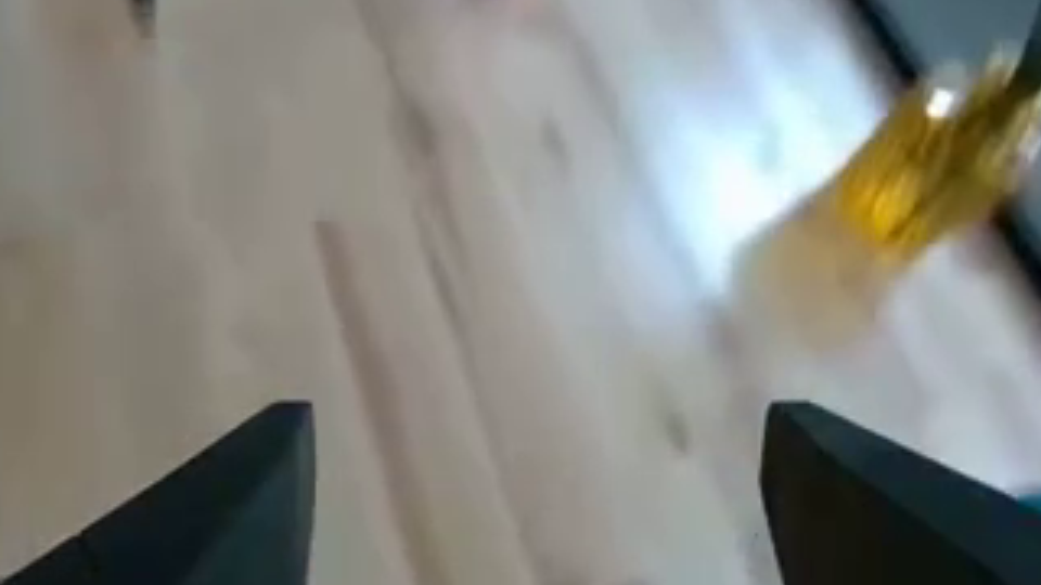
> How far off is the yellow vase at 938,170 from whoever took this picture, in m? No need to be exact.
From the lens, the yellow vase at 938,170 is about 0.51 m away.
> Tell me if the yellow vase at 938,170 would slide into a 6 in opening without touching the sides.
Yep.
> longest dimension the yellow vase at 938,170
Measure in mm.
Taking its longest dimension, the yellow vase at 938,170 measures about 101 mm.
